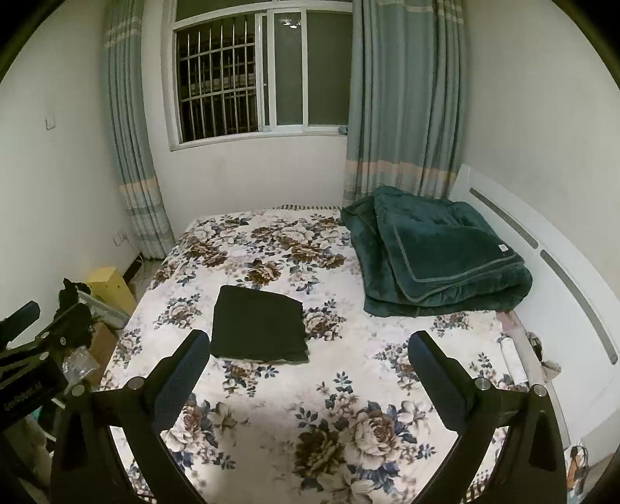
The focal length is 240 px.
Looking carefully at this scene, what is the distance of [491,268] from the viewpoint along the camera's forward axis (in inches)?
28.97

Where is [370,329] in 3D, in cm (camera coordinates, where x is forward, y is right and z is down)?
(83.2, 23.6, 26.2)

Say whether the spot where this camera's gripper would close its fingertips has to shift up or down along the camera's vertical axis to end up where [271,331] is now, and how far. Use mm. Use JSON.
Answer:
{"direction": "down", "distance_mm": 197}

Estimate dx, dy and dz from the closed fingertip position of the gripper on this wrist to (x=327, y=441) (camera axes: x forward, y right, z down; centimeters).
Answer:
(37.8, 5.5, 46.7)

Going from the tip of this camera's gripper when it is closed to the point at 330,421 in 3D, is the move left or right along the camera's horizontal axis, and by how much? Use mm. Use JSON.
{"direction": "right", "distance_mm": 67}

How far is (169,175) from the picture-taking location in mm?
1593

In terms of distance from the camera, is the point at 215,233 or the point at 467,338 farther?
the point at 215,233

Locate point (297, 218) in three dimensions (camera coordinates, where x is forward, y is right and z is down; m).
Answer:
(1.437, -0.060, -0.249)

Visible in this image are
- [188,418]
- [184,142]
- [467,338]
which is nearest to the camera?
[188,418]

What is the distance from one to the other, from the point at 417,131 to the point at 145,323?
1926 millimetres

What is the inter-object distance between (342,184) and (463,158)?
0.965 metres

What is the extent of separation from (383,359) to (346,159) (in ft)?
4.170

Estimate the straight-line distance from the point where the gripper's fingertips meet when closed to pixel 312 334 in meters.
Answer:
0.729

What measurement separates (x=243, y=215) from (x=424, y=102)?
146.1 centimetres

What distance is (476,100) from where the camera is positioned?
1.035 meters

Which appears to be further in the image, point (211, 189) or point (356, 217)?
point (211, 189)

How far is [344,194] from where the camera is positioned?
164.7 cm

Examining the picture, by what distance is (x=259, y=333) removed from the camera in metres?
0.725

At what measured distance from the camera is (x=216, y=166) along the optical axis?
1.582 metres

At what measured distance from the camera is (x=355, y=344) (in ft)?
2.570

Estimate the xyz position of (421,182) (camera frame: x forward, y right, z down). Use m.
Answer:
(1.544, 0.847, -0.565)

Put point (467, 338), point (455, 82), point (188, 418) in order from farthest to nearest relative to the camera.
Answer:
point (455, 82), point (467, 338), point (188, 418)

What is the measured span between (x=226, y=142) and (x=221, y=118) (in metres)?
0.312

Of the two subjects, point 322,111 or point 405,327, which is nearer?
point 405,327

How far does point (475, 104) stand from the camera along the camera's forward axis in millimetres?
1060

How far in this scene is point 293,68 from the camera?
1255mm

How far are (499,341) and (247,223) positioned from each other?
1.484 meters
